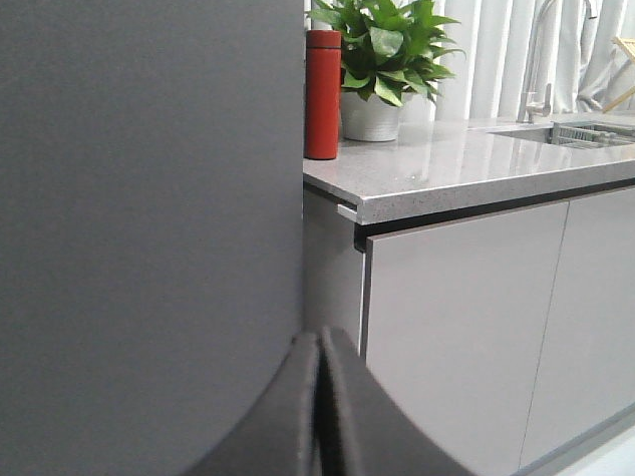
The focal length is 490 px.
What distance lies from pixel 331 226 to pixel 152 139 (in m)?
0.36

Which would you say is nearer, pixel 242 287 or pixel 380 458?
pixel 380 458

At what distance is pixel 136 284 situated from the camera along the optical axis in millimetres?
603

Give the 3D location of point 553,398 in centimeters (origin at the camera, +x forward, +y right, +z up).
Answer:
(128.5, 60.9, -41.4)

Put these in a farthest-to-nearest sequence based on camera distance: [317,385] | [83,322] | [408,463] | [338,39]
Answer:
[338,39] > [83,322] > [317,385] > [408,463]

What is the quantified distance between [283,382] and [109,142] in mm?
521

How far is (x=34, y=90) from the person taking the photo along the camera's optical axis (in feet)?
1.60

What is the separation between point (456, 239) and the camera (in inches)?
34.11

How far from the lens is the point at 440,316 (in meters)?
0.91

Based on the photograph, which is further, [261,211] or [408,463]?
[261,211]

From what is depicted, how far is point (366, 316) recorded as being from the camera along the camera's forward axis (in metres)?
0.81

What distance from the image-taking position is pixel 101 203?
1.825 ft

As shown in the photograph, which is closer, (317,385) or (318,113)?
(317,385)

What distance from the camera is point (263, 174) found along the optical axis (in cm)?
65.1

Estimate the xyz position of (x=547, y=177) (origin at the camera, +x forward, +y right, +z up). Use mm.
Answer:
(920, 430, 113)

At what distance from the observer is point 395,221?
0.81 meters

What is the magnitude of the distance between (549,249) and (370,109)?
510 millimetres

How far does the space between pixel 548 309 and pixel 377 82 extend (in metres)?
0.64

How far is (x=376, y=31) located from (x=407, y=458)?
1020 millimetres

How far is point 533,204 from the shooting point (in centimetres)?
99.1

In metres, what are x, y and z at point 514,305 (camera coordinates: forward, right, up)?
(1.034, 0.412, -0.141)

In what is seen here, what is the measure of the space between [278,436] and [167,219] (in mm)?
561

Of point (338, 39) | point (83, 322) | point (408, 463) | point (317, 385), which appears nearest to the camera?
point (408, 463)
